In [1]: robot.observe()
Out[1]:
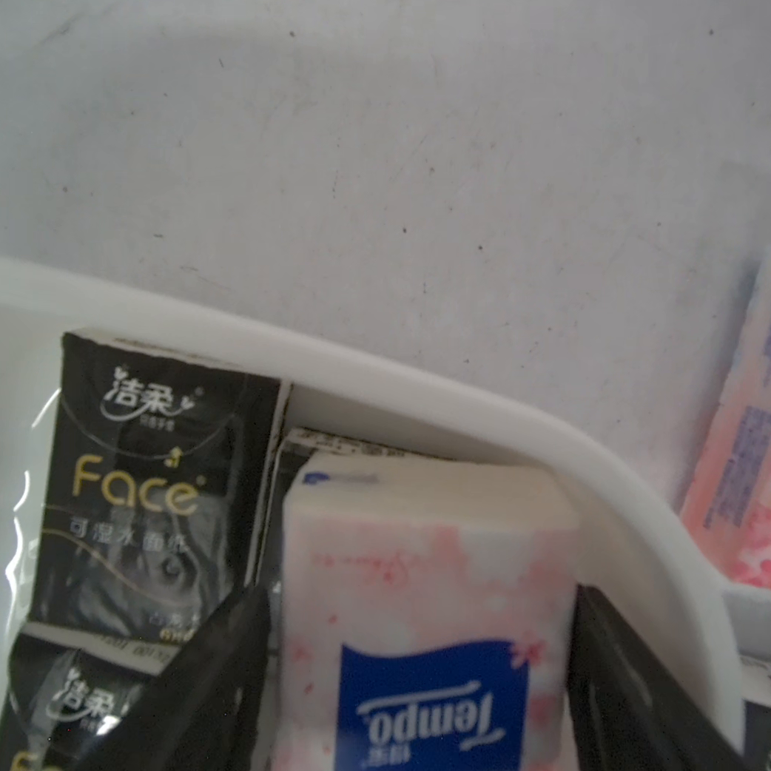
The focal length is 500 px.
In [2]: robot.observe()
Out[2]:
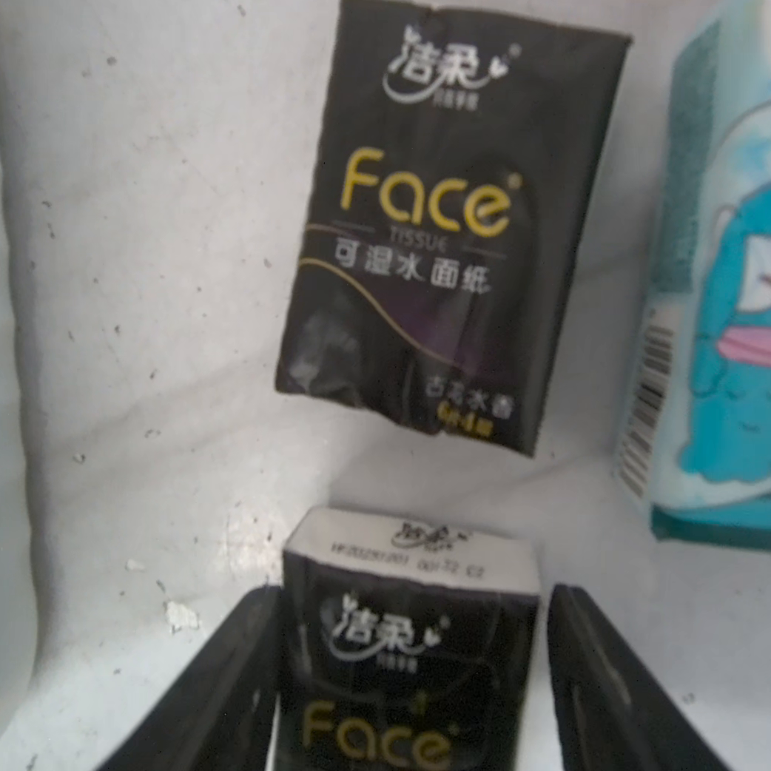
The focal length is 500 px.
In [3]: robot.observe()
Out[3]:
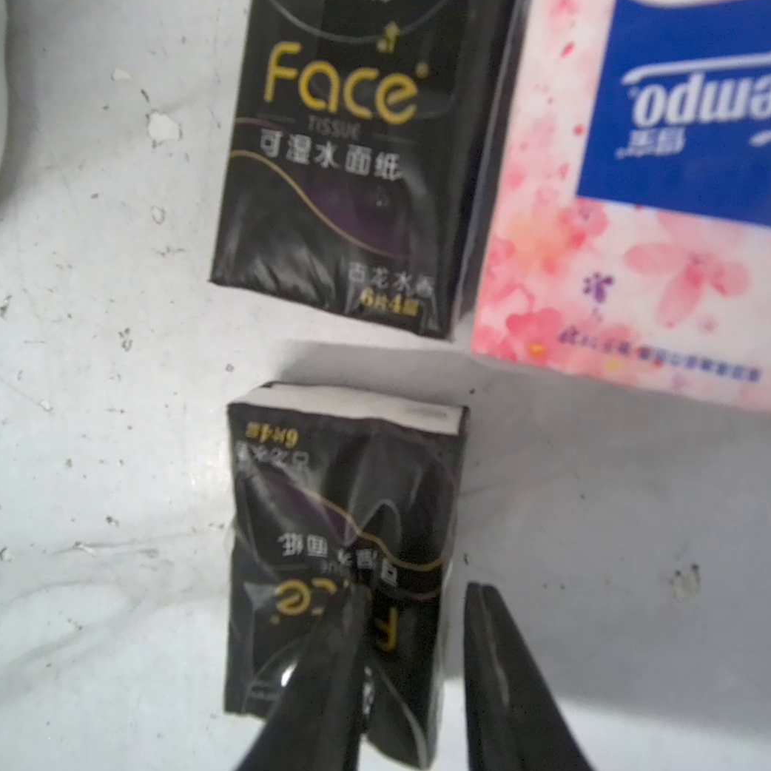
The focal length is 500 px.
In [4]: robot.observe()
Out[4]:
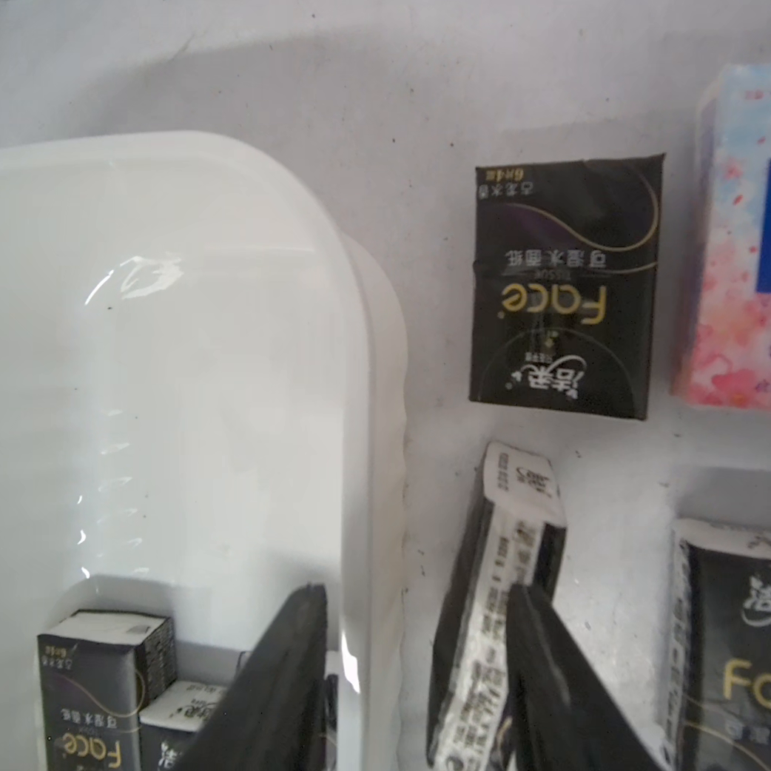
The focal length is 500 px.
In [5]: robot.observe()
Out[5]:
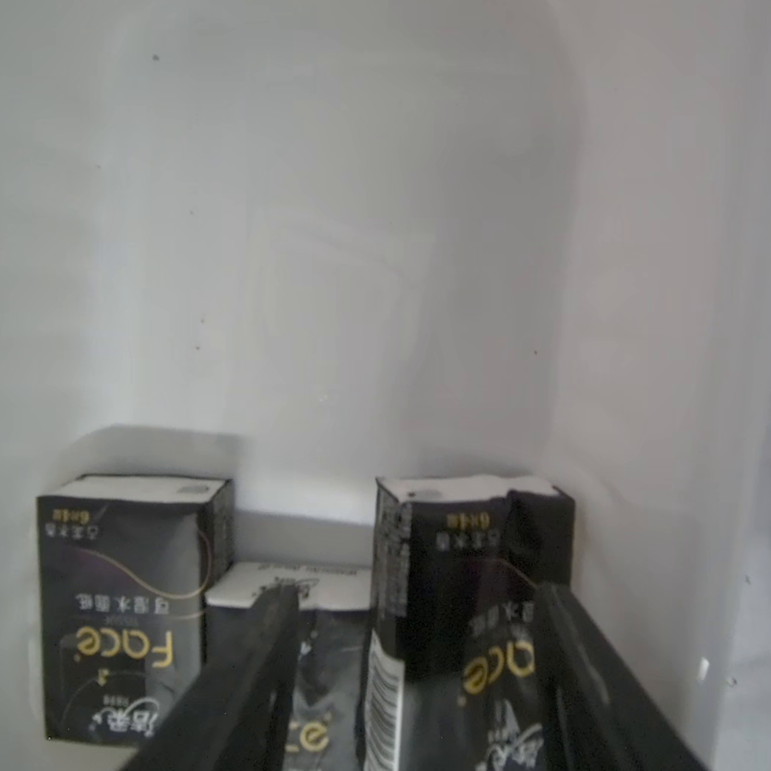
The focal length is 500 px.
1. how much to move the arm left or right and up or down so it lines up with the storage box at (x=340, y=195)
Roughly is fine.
left: 1in, up: 2in
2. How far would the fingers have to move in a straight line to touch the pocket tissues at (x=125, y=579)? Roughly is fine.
3in
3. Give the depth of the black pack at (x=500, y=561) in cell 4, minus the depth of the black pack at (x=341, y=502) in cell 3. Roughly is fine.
1in
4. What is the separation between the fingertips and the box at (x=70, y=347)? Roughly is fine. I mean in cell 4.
7in
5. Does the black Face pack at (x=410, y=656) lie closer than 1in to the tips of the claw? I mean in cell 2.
yes
